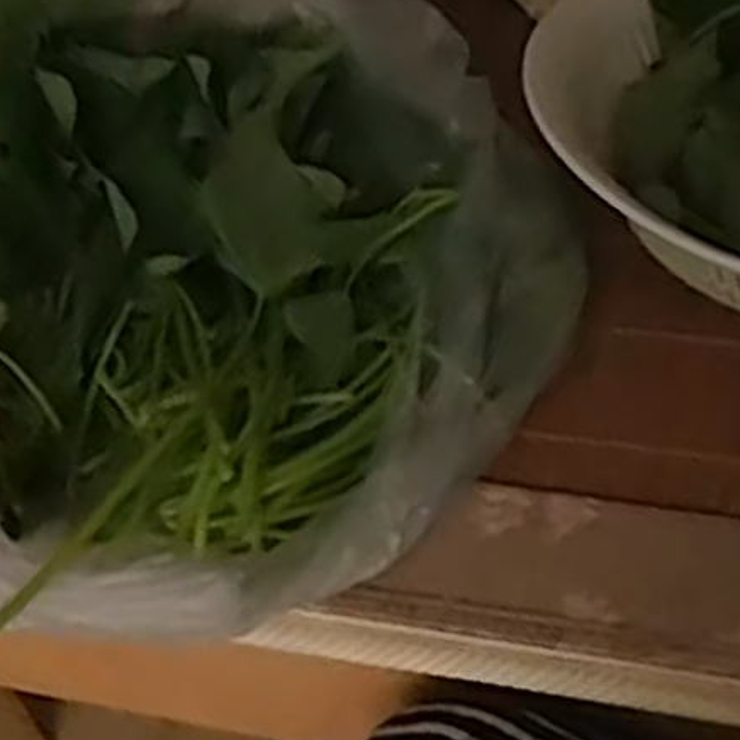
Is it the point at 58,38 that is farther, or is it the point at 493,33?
the point at 493,33

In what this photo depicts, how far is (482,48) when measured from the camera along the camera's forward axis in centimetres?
71.6

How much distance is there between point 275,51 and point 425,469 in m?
0.193

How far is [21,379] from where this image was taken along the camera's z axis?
0.470 meters

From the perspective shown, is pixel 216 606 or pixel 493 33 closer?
pixel 216 606

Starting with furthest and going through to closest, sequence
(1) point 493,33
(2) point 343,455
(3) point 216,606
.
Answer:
(1) point 493,33 → (2) point 343,455 → (3) point 216,606

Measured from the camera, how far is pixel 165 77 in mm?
501

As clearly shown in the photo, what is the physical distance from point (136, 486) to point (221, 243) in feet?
0.326

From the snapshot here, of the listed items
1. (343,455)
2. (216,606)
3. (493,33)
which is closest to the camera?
(216,606)

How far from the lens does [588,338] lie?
1.644 feet

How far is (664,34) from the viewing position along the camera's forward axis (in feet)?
1.789

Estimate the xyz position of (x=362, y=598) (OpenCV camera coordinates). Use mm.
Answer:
(-3, 84, 457)

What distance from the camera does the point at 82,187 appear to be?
496mm

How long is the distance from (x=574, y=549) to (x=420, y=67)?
0.675 feet

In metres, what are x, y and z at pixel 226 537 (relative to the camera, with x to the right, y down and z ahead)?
(-0.052, 0.061, 0.458)

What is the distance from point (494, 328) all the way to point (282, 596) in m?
0.138

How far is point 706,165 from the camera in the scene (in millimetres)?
498

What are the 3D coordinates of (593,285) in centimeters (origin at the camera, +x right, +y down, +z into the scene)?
(9.2, -3.5, 50.6)

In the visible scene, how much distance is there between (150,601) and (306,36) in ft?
0.802

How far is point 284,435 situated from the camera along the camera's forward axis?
0.470m

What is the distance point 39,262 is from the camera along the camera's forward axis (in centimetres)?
48.9

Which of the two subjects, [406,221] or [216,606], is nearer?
[216,606]

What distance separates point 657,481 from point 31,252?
259 millimetres
